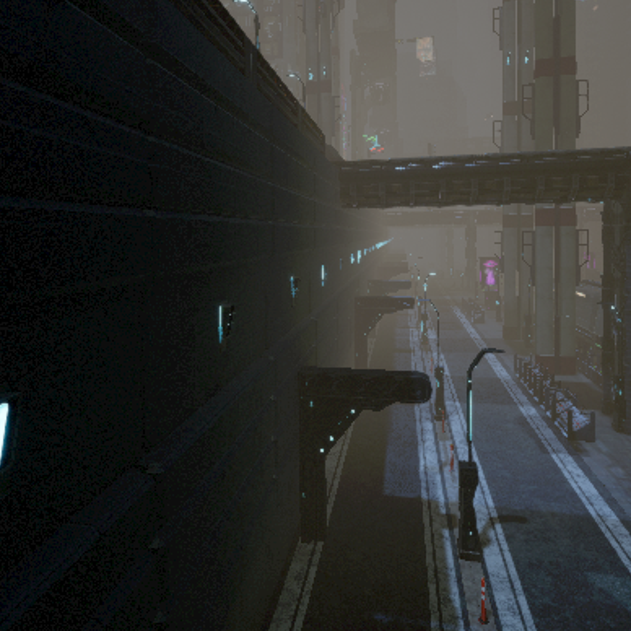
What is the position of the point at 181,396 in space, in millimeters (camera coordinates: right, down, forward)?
(-1971, 1136, 7605)

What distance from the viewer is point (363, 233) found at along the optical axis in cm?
4038

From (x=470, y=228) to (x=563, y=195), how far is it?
5490 cm

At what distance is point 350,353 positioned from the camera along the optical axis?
32654 millimetres

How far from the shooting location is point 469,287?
77.9 m

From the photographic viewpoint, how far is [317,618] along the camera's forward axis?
13.0 metres

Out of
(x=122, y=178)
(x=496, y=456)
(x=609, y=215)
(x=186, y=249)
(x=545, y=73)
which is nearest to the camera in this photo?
(x=122, y=178)

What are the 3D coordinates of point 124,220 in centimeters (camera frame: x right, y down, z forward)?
(-207, -103, 537)

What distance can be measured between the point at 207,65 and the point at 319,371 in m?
9.37

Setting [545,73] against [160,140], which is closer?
[160,140]

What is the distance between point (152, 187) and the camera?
6.08 m

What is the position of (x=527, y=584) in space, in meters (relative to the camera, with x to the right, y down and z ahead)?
(5.18, 6.57, 14.48)

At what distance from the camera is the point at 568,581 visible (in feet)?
48.1

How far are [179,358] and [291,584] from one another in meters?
9.06

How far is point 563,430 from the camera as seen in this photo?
24872mm

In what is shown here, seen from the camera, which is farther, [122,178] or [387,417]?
[387,417]

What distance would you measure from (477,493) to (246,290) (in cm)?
1254

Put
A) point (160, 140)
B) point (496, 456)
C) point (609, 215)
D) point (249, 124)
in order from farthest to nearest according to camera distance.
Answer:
point (609, 215)
point (496, 456)
point (249, 124)
point (160, 140)

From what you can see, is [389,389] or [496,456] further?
[496,456]

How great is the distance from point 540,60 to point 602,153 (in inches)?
461

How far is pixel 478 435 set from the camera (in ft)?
79.5

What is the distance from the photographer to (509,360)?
37840 mm

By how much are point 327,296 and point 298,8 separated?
53768 mm
